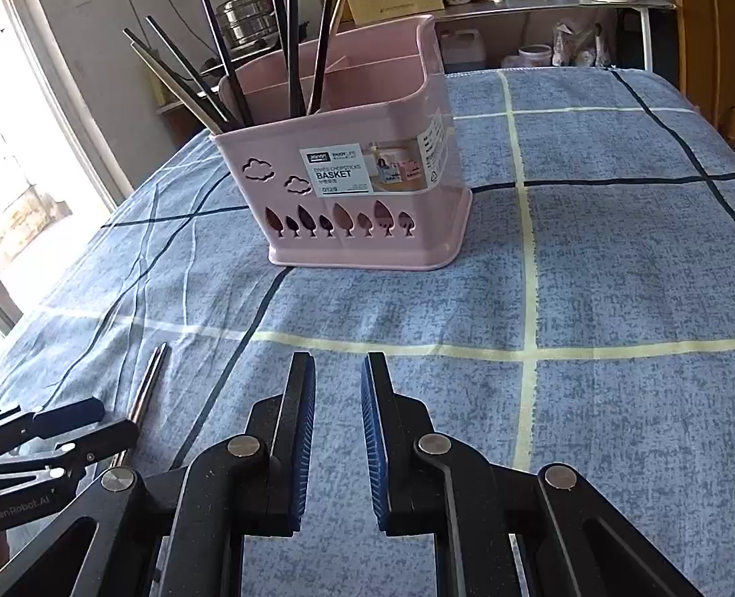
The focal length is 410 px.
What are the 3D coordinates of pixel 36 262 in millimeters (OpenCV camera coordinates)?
(-2603, -230, 2468)

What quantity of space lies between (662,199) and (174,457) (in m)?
0.353

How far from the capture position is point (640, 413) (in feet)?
0.484

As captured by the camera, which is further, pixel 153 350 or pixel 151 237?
pixel 151 237

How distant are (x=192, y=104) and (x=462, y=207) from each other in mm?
193

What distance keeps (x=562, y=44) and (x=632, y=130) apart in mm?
1149

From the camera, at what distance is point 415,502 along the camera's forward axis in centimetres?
7.1

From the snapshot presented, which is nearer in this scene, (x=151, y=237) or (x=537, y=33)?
(x=151, y=237)

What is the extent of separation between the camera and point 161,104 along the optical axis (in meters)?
1.312

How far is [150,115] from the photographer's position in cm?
129.9

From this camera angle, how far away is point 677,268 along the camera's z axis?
189 millimetres

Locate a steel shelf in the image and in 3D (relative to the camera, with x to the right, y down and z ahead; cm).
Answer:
(550, 5), at (51.7, -76.7, 81.7)

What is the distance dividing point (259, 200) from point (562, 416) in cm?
22.7

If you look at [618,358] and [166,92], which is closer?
[618,358]

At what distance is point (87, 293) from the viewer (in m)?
0.360

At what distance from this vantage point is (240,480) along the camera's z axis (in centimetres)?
6.9

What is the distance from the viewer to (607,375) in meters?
0.166

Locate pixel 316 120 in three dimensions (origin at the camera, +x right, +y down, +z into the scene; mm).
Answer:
(-26, -95, 205)
